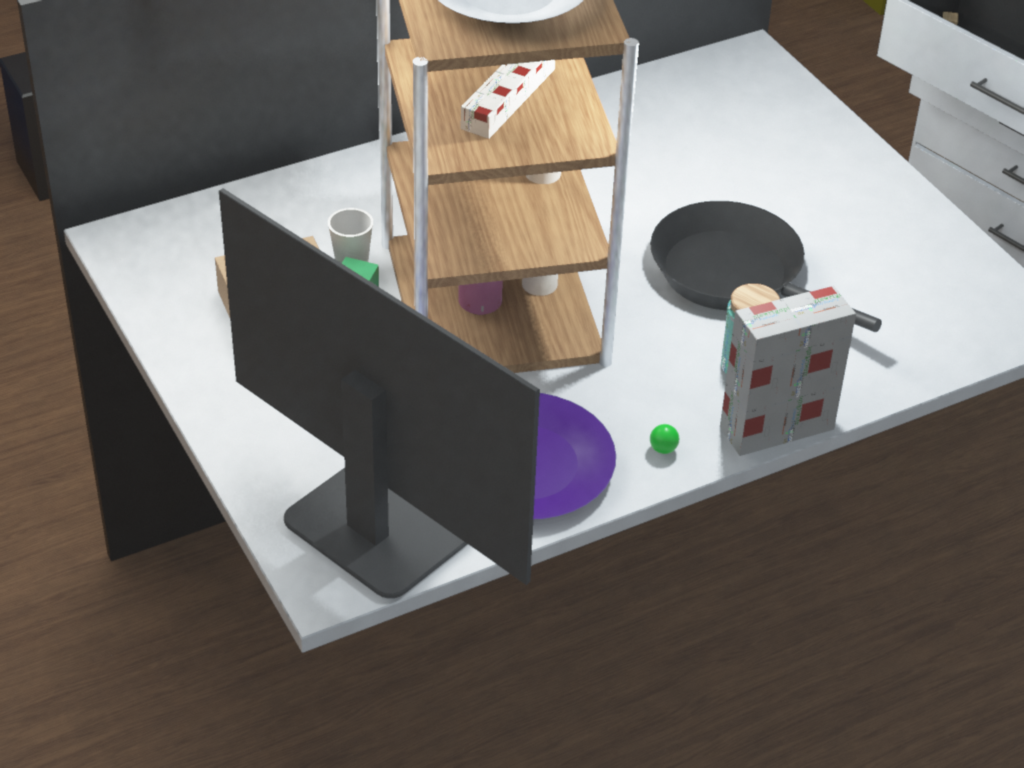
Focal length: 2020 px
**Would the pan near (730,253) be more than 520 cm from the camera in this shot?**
no

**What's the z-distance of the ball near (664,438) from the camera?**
284 cm

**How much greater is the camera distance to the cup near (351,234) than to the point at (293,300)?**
55 cm

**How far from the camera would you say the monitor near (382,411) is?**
256 cm

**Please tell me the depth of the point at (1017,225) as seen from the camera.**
413 cm

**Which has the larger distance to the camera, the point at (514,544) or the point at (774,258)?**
the point at (774,258)

